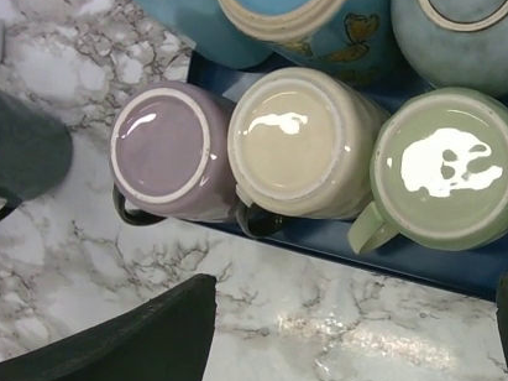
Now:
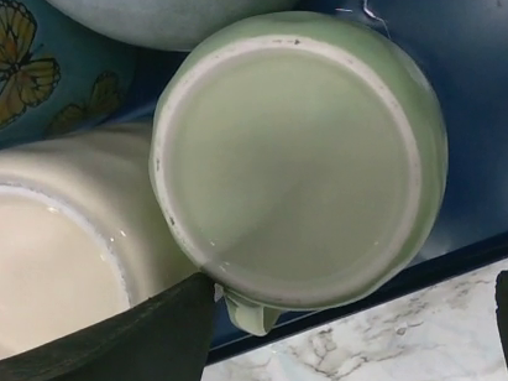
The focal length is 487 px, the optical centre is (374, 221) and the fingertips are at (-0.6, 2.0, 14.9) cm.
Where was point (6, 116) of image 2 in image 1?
[333, 59]
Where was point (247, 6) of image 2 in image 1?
[478, 85]
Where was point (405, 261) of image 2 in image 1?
[460, 246]
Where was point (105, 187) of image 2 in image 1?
[357, 119]
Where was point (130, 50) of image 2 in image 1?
[401, 65]
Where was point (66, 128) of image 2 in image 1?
[342, 77]
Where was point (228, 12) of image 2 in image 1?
[468, 82]
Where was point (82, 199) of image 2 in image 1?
[346, 117]
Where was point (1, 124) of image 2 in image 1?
[328, 61]
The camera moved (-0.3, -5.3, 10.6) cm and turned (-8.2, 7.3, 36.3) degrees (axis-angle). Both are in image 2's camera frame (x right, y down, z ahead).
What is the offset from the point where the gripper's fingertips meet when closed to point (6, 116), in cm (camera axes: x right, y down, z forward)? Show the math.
Same point in image 1: (333, 59)
Lens distortion: small
Corrected for the turn = (333, 59) rotated by (8.2, -7.3, -36.3) degrees = (150, 57)
Parallax in x = 150 - 6 = 144 px
Pixels from centre = 150 - 374 = -224 px
Depth = (focal length * move right - pixels from centre * move ahead) / parallax = (487 * (-0.3) - (-224) * 10.6) / 144 = (-146.1 - (-2374.4)) / 144 = 2228.3 / 144 = 15.5 cm
Right of the camera ~ -11.9 cm
Down from the camera ~ -3.4 cm
Offset = (right, down, depth) - fingertips = (-11.9, -3.4, 15.5) - (-0.6, 2.0, 14.9) = (-11.3, -5.4, 0.6) cm
Between the fingers? no
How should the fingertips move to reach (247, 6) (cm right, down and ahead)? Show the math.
Same point in image 1: (478, 85)
Lens distortion: small
Corrected for the turn = (478, 85) rotated by (8.2, -7.3, -36.3) degrees = (295, -7)
Parallax in x = 295 - 247 = 48 px
Pixels from centre = 295 - 374 = -79 px
Depth = (focal length * move right - pixels from centre * move ahead) / parallax = (487 * (-0.3) - (-79) * 10.6) / 48 = (-146.1 - (-837.4)) / 48 = 691.3 / 48 = 14.4 cm
Right of the camera = (x - centre x) * depth / focal length = (247 - 374) * 14.4 / 487 = -3.8 cm
Down from the camera = (y - centre y) * depth / focal length = (6 - 221) * 14.4 / 487 = -6.4 cm
Offset = (right, down, depth) - fingertips = (-3.8, -6.4, 14.4) - (-0.6, 2.0, 14.9) = (-3.2, -8.4, -0.5) cm
Between the fingers? no
